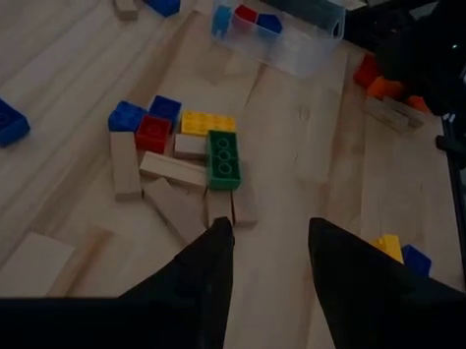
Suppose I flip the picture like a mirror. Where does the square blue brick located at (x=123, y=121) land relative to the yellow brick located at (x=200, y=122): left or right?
Right
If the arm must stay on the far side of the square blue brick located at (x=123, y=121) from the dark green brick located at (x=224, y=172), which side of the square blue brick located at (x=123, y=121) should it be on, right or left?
Left
